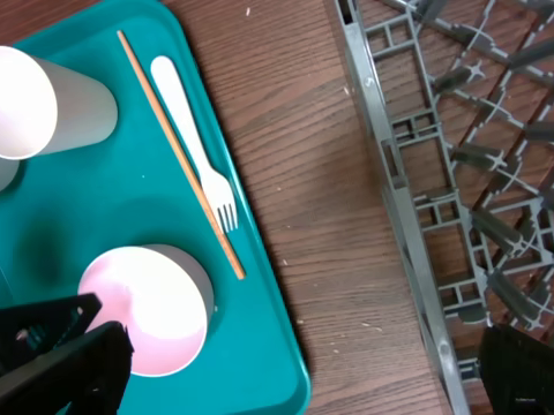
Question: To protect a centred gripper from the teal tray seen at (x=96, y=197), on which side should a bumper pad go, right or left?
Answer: left

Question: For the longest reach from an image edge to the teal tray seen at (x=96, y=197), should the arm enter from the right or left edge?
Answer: right

